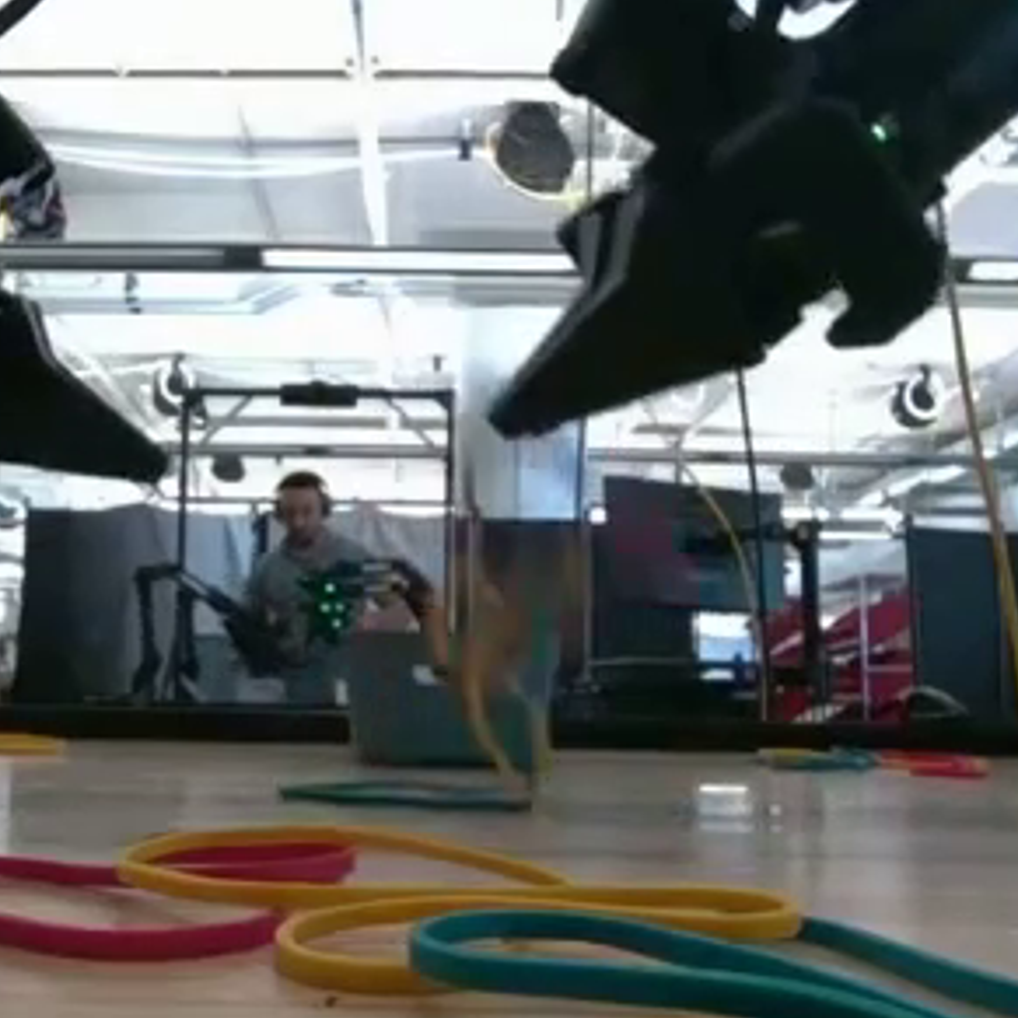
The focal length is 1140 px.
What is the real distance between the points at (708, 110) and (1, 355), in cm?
23.0
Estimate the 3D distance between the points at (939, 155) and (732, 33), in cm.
8.1
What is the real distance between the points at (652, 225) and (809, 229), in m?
0.060
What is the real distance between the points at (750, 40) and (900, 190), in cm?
7.8
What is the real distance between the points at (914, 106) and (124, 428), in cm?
26.6
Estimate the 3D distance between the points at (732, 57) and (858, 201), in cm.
7.9
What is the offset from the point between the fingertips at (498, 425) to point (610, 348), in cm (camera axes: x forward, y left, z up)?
-1.7, -3.2, 2.1
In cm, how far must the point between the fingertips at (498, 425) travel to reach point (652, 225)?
7.4
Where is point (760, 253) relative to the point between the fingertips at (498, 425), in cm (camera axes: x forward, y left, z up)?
-4.5, -6.7, 4.1
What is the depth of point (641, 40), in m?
0.319
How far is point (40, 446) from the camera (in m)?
0.385
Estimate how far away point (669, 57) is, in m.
0.320
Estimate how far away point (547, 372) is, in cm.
34.2
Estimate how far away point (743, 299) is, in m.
0.319
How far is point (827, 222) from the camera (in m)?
0.262
